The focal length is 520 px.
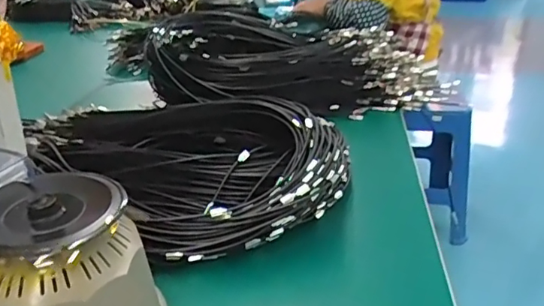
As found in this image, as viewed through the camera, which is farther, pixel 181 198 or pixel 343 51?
pixel 343 51

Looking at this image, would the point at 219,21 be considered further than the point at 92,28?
No

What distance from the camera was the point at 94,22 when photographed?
5.248 ft

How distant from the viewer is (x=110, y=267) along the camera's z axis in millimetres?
376

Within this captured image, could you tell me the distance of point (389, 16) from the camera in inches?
61.15

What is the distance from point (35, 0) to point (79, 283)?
1679 millimetres

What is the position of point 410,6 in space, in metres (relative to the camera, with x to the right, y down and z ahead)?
(0.410, -0.435, 1.557)

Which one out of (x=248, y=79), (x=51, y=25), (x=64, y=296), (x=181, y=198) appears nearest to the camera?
(x=64, y=296)

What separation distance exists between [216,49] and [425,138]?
1.32m

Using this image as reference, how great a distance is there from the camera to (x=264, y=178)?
0.61 metres

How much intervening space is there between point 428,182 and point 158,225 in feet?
5.61

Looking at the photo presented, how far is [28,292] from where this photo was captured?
0.35 metres

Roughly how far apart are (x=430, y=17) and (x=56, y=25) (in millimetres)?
1157

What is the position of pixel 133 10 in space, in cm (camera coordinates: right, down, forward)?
(-45.8, -47.1, 170.8)

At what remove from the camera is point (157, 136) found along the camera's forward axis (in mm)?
779

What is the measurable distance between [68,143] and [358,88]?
1.704 ft

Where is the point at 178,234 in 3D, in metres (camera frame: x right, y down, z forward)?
(-0.097, 0.084, 0.540)

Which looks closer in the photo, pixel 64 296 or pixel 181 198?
pixel 64 296

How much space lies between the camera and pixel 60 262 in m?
0.35

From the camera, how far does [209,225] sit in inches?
21.20

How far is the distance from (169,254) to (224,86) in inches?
16.06

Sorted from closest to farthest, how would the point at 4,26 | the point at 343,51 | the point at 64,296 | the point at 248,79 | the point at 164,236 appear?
1. the point at 64,296
2. the point at 4,26
3. the point at 164,236
4. the point at 248,79
5. the point at 343,51

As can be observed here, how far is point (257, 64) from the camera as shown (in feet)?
2.98
